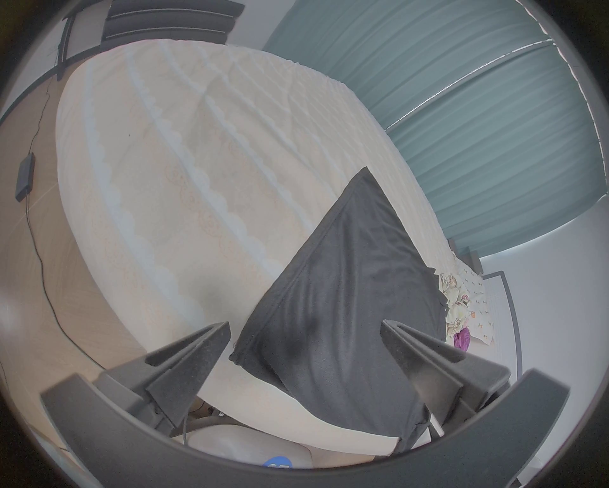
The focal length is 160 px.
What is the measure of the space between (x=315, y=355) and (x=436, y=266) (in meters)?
0.721

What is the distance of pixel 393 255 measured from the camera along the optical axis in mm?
308

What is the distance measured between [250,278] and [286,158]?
0.170 meters

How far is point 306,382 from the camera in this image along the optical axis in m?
0.131

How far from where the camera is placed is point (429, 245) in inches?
23.55

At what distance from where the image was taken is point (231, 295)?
12.5cm

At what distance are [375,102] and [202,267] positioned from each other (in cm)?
171.3

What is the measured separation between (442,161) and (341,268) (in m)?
1.633

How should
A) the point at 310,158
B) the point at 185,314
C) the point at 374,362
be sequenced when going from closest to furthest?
the point at 185,314 → the point at 374,362 → the point at 310,158

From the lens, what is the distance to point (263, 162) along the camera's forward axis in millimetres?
188

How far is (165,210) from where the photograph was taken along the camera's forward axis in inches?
4.31

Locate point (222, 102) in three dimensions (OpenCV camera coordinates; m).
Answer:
(-0.118, -0.205, 0.177)

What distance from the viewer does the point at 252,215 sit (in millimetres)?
159

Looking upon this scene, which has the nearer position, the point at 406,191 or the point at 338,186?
the point at 338,186

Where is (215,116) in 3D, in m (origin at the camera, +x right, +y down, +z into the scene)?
(-0.114, -0.164, 0.163)

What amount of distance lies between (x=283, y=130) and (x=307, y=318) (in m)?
0.270

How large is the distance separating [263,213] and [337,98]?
0.711 meters

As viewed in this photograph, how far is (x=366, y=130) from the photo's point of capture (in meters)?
0.594

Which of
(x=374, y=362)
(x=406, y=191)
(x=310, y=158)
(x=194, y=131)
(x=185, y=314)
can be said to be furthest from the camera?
(x=406, y=191)

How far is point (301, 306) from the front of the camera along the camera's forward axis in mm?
156

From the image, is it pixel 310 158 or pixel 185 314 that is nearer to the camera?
pixel 185 314

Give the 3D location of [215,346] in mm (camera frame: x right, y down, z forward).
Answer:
(-47, 55, 74)

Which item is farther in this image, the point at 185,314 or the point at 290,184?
the point at 290,184
